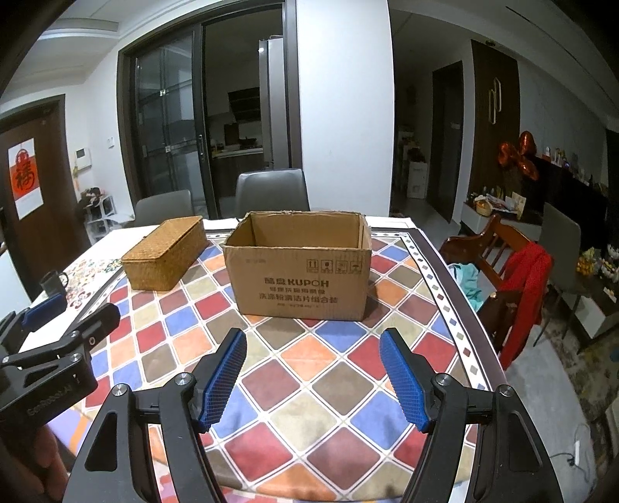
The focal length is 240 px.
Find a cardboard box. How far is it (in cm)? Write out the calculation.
Pixel: (293, 264)
Edges: (225, 262), (369, 267)
Size in pixels = sqrt((369 - 225)**2 + (267 - 262)**2) = 144 px
True size ~ 22.8 cm
Distance = focal length * true size / size in pixels = 240 * 22.8 / 144 = 38.0 cm
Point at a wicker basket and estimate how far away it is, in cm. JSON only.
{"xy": [155, 264], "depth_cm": 46.6}
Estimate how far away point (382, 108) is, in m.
1.211
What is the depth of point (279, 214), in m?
0.471
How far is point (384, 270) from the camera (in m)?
0.554
